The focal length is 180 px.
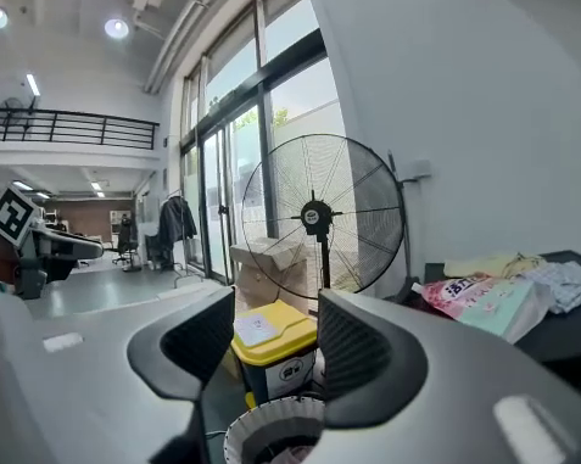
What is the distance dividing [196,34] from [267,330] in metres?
4.492

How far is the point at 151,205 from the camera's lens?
3654 mm

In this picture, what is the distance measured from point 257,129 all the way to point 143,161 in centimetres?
357.7

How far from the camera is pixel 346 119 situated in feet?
3.180

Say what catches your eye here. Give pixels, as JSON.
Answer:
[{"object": "basket", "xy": [252, 428]}]

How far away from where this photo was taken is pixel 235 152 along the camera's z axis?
2180 millimetres

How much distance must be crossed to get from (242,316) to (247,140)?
188.6 centimetres

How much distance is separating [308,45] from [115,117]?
15.396 ft

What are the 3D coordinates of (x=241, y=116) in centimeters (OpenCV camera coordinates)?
(-61.6, -147.6, 202.5)

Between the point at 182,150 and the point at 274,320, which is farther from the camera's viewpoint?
the point at 182,150

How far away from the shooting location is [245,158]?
2.066 metres

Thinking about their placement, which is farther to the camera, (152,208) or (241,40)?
(152,208)

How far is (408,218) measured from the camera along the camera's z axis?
88.1 cm

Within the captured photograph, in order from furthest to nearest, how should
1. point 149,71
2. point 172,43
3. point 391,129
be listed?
point 149,71
point 172,43
point 391,129

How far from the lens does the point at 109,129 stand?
267.8 centimetres

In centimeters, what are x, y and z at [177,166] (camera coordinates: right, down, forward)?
(-237.8, -132.5, 328.8)

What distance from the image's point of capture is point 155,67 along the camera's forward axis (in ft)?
8.317

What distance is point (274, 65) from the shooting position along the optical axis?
4.823ft
